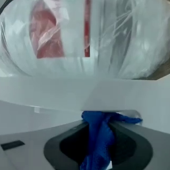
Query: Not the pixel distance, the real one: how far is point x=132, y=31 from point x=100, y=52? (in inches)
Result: 2.3in
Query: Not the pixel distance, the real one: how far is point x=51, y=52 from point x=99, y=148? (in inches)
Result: 5.9in
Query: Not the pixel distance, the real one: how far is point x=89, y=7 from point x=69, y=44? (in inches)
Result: 2.3in
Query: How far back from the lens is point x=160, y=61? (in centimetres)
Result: 10.9cm
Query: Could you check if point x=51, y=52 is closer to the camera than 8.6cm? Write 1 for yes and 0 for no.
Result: 0
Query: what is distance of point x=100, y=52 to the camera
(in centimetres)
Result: 11.7cm
